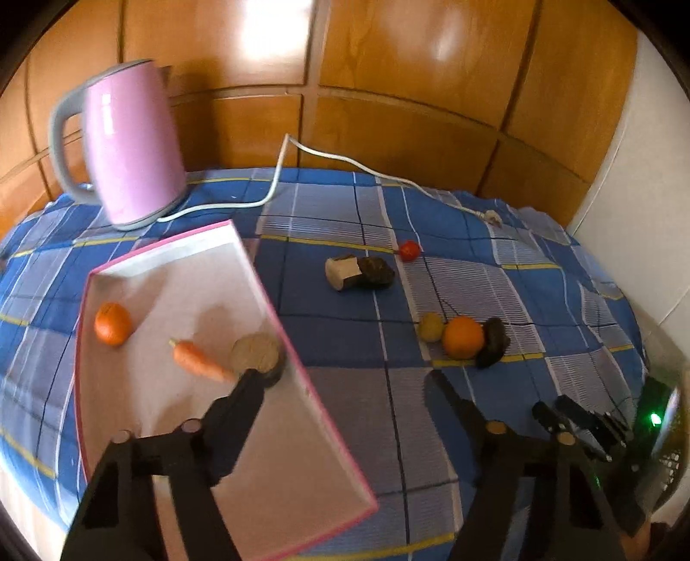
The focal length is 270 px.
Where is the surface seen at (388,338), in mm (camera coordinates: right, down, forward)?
(42, 35, 242)

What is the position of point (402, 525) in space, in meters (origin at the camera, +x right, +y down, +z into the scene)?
(0.042, 0.156, 0.131)

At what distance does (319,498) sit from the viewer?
0.14m

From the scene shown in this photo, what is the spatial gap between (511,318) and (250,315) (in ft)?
0.99

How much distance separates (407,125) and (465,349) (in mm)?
408

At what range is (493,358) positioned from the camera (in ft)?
0.70

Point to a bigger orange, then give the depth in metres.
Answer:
[464, 338], 0.215 metres

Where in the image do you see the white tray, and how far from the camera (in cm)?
[276,466], 15.0 cm

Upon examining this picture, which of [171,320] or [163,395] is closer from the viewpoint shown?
[163,395]

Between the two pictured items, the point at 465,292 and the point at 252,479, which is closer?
the point at 252,479

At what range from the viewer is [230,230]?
0.865 feet

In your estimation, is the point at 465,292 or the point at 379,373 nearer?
the point at 379,373

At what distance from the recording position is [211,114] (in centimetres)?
34.6

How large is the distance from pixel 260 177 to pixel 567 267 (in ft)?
2.07

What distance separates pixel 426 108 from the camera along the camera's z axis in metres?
0.37

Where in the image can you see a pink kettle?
(134, 143)

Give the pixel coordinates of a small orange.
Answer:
(113, 324)

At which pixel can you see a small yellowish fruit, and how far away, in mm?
(431, 327), 235 mm

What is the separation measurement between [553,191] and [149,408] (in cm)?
86.0

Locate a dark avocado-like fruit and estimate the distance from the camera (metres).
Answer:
[494, 343], 0.210 metres

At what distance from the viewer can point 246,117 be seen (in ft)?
1.20

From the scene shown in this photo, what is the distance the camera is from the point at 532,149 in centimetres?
40.7

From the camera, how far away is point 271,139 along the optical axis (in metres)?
0.41
